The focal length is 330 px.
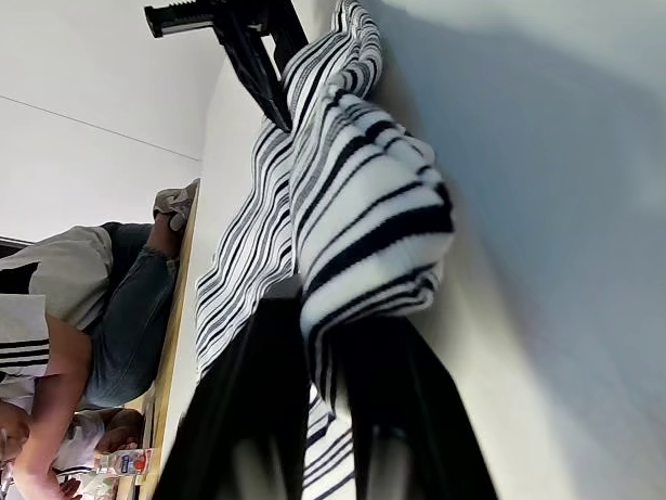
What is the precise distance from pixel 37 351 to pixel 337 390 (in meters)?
0.903

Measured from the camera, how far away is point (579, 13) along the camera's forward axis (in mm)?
85

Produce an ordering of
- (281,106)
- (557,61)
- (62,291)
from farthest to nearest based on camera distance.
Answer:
(62,291), (281,106), (557,61)

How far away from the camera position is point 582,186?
0.075m

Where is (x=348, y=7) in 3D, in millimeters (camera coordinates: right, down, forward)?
(8, -124, 175)

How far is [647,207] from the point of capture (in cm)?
6.4

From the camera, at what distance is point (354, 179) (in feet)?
0.261

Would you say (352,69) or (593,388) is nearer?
(593,388)

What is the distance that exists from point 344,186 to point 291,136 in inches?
5.29

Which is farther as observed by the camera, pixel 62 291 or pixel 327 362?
pixel 62 291

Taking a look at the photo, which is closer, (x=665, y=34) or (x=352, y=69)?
(x=665, y=34)

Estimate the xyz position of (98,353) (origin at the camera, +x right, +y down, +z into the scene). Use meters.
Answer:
(-0.547, 0.240, 0.763)

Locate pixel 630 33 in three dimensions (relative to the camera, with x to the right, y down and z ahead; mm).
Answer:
(67, -49, 74)

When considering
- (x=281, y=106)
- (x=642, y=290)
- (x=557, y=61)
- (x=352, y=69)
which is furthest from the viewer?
(x=281, y=106)

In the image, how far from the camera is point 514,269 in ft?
0.265

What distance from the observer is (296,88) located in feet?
0.581

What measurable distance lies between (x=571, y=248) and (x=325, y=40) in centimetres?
15.4

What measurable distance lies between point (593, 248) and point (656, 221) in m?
0.011

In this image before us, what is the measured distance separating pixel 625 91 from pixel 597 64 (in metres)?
0.011

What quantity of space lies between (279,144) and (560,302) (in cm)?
18.3

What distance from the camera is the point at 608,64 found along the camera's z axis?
0.250 ft

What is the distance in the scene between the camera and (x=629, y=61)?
0.073 m

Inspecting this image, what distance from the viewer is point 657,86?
0.220ft
